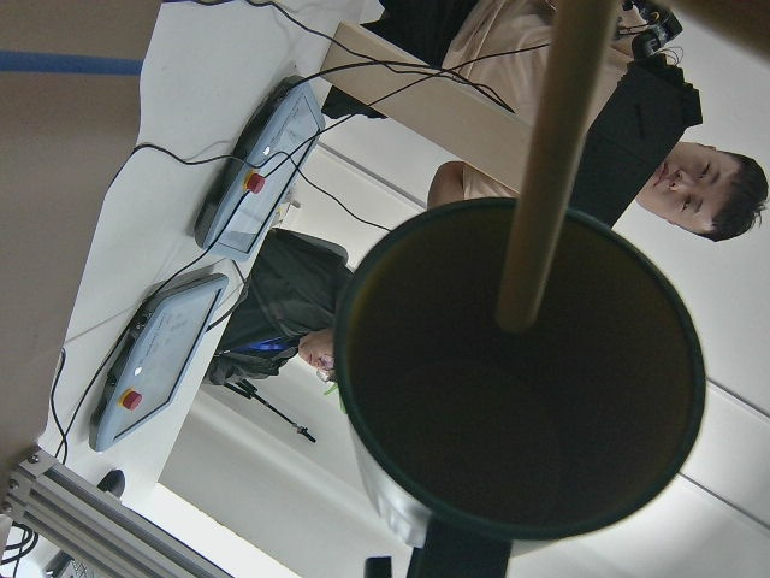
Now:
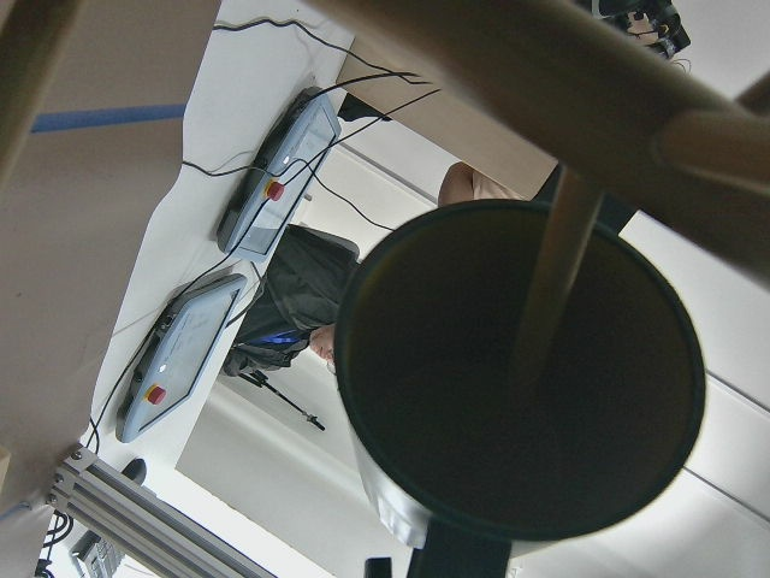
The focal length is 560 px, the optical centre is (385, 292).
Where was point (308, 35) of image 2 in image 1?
[288, 19]
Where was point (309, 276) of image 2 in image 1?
[296, 280]
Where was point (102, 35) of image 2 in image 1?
out of view
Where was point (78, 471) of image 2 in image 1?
[35, 475]
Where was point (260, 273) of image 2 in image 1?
[244, 275]
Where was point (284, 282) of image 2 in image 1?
[271, 287]
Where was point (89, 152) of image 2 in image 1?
[25, 102]
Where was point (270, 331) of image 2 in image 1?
[256, 338]
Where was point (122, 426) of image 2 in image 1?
[95, 434]
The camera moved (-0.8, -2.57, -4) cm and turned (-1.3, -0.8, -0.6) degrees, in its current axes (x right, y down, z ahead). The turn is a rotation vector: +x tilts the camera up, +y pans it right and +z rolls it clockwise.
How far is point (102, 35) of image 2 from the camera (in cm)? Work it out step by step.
Match in image 1: out of view, so can't triangulate
Depth by eye: about 29.4 cm
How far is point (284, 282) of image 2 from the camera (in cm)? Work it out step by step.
Match in image 1: (271, 287)
Lens distortion: small
With the camera's turn undone = (271, 287) rotated by (1.3, 0.8, 0.6) degrees = (279, 273)
Disparity in y = 273 - 282 = -9 px, too small to triangulate
Depth by eye: about 161.5 cm
